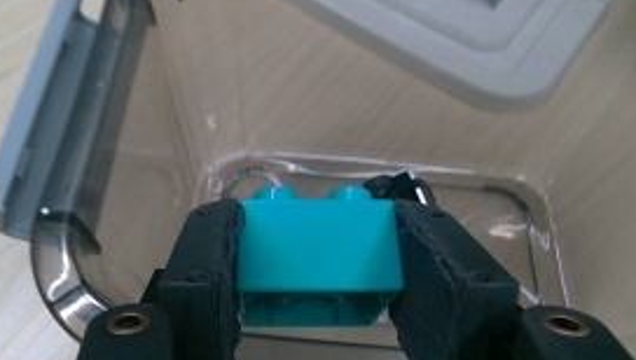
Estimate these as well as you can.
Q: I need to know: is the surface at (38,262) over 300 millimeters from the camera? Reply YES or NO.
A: NO.
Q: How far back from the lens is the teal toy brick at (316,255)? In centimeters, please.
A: Somewhere near 10.3 centimeters.
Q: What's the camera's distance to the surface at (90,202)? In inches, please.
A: The camera is 5.4 inches from the surface at (90,202).
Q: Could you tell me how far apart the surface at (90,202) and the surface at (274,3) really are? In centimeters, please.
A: They're about 12.2 centimeters apart.
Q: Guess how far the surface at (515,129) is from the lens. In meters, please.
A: Estimated at 0.307 meters.
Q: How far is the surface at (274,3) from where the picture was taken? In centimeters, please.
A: I'd estimate 21.8 centimeters.
